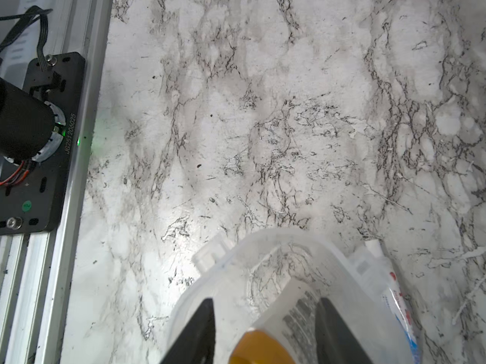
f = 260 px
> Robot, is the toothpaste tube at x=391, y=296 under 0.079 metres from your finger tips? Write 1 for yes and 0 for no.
0
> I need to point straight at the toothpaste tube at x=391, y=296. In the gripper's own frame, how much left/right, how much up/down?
right by 0.097 metres, down by 0.085 metres
